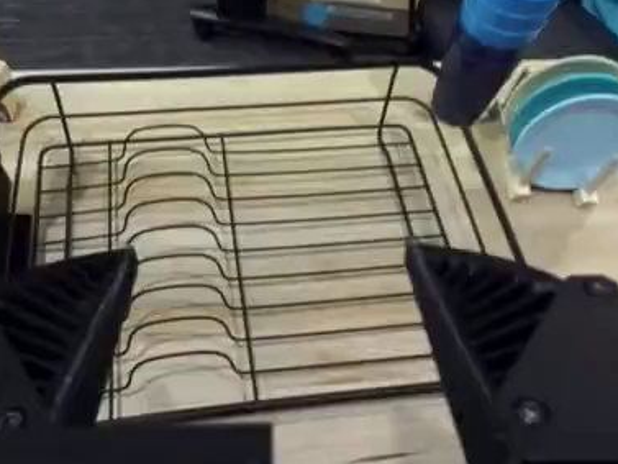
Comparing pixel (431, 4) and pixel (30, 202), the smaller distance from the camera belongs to pixel (30, 202).
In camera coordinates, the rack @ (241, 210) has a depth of 570 mm.
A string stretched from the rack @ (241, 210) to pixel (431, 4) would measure 1099 mm.
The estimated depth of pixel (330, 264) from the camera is 553 mm.
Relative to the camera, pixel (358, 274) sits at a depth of 552 mm.
